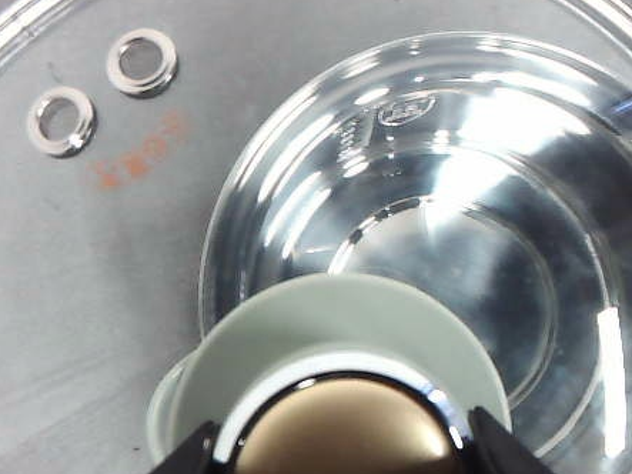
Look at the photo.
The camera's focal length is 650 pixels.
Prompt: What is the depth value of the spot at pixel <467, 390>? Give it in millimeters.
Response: 116

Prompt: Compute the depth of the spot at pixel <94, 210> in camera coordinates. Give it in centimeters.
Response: 43.4

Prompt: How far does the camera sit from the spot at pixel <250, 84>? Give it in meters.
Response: 0.450

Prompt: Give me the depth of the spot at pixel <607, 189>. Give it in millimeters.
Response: 334

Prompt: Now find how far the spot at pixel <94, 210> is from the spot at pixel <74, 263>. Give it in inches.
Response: 1.4

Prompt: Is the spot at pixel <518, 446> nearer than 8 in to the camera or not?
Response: Yes

